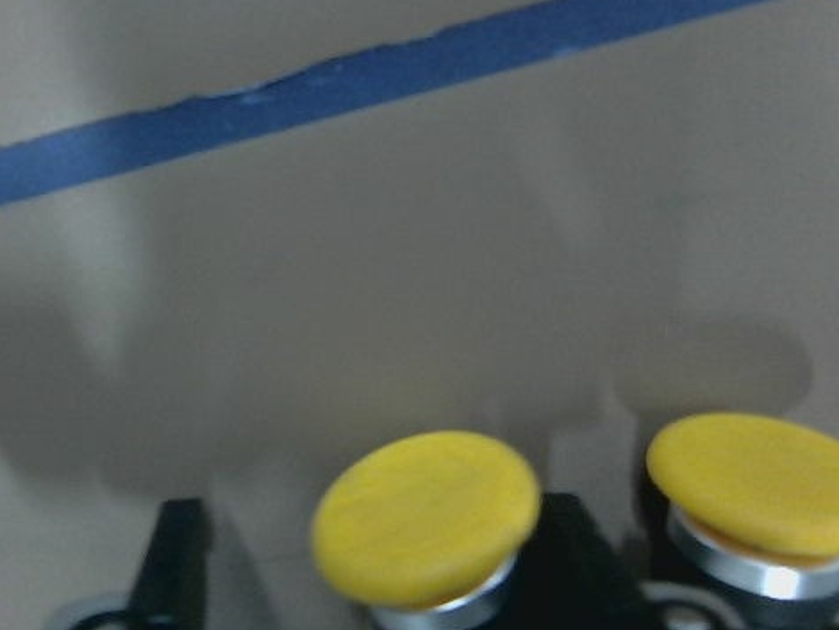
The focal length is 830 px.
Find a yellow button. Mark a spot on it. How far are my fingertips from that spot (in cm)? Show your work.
Where the fingertips would meet: pixel (365, 537), depth: about 16.0 cm
Yellow button: pixel (425, 518), depth: about 13.7 cm
Ahead = object depth - fingertip depth = 13.7 - 16.0 = -2.3 cm
Right of the fingertips: about 0.8 cm
Down from the fingertips: about -1.2 cm
Total distance = sqrt(ahead^2 + right^2 + down^2) = sqrt((-2.3)^2 + 0.8^2 + (-1.2)^2) = 2.7 cm
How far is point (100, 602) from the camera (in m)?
0.162
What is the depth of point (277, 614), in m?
0.166
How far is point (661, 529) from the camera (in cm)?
15.4
